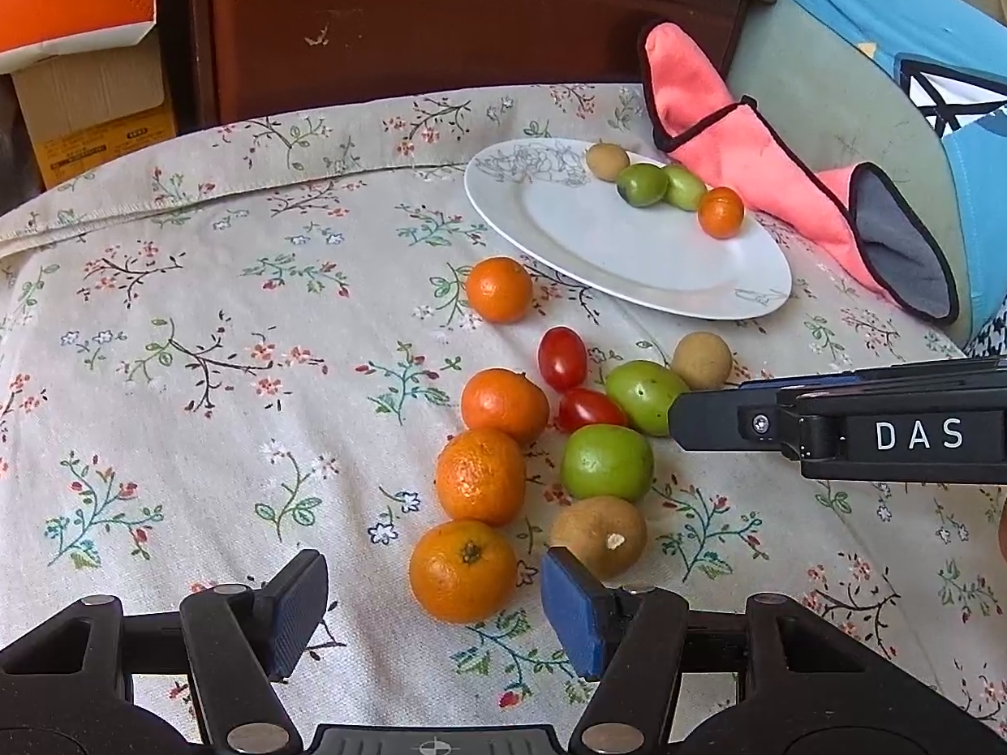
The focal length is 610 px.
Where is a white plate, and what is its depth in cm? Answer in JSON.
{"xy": [533, 190], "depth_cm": 34.8}
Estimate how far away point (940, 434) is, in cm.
9.3
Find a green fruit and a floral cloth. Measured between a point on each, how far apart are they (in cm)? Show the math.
Green fruit: at (605, 461), depth ≈ 19.5 cm
Floral cloth: at (231, 336), depth ≈ 25.0 cm
Difference in the image plane ≈ 15.3 cm
Depth difference = 25.0 - 19.5 = 5.5 cm
Distance = sqrt(difference in the image plane^2 + depth difference^2) = sqrt(15.3^2 + 5.5^2) = 16.3 cm
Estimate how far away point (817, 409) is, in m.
0.126
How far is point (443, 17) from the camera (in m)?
0.334
